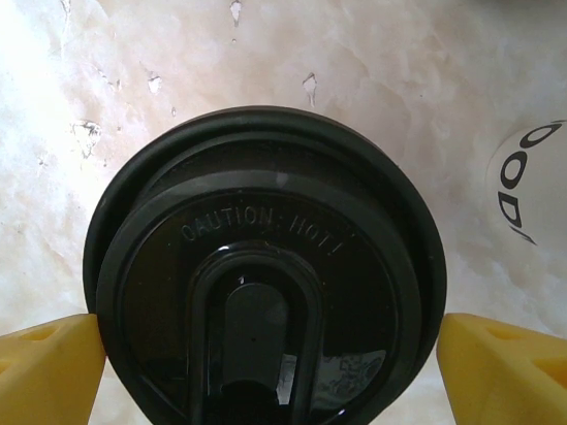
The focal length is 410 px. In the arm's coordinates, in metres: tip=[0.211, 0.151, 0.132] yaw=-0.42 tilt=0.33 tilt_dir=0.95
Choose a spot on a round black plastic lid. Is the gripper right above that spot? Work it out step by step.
Round black plastic lid: at (265, 274)
Where the gripper would land: (272, 335)
Gap right in the image ≈ -0.001 m
Gap up in the image ≈ 0.018 m
Image right, in the arm's axes = (cos(yaw), sin(yaw)) = (cos(-0.42), sin(-0.42)) = (0.913, -0.408)
Image up, in the arm's axes = (-sin(yaw), cos(yaw)) = (0.408, 0.913)
Move = gap right × image right + gap up × image up = -0.001 × (0.913, -0.408) + 0.018 × (0.408, 0.913) = (0.006, 0.017) m
Goal = tip + move = (0.211, 0.151) + (0.006, 0.017) = (0.217, 0.168) m
Distance to move = √(0.006² + 0.017²) = 0.018 m
Lined up (within 0.02 m)? 0.018 < 0.02, so yes
